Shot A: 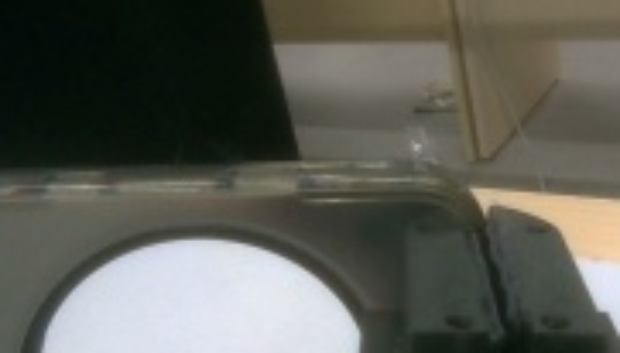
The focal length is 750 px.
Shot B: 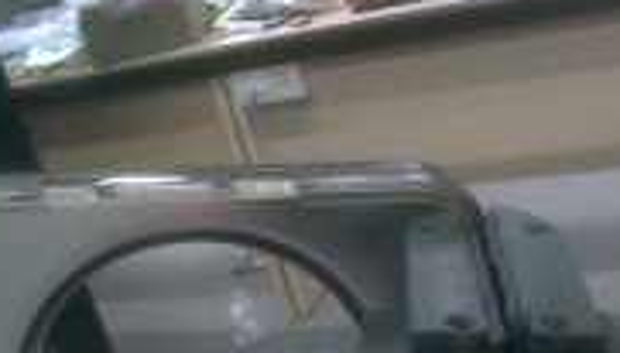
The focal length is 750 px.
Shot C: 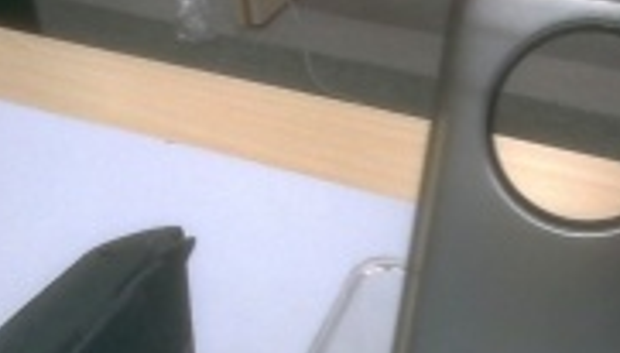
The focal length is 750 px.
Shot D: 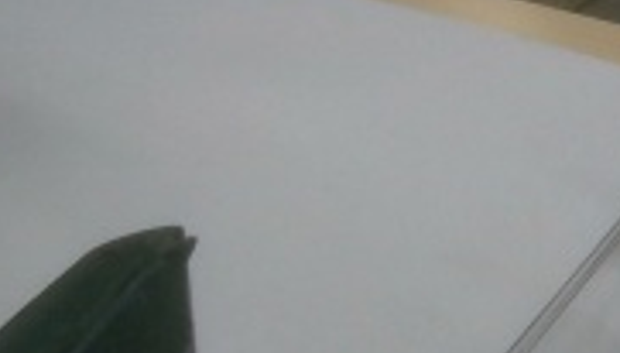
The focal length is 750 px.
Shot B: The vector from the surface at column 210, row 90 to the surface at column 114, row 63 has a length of 0.23 m.
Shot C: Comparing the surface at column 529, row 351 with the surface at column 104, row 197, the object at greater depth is the surface at column 104, row 197.
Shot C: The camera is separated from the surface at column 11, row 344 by 0.07 m.
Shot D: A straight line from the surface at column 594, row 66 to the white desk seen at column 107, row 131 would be 0.27 m long.
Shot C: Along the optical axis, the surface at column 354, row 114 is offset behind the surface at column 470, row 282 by 0.24 m.
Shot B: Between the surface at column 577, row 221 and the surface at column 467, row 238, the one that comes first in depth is the surface at column 467, row 238.
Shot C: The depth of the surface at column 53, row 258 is 0.34 m.
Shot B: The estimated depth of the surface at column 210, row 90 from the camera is 1.82 m.
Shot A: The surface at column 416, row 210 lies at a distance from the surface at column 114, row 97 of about 1.48 m.
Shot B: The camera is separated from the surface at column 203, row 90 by 1.83 m.
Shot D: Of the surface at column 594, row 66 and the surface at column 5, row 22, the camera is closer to the surface at column 594, row 66.
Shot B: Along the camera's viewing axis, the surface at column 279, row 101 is 1.77 m out.
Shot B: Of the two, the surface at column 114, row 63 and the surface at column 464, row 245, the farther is the surface at column 114, row 63.
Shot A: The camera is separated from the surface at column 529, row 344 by 0.07 m.
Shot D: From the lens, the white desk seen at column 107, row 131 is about 0.41 m away.
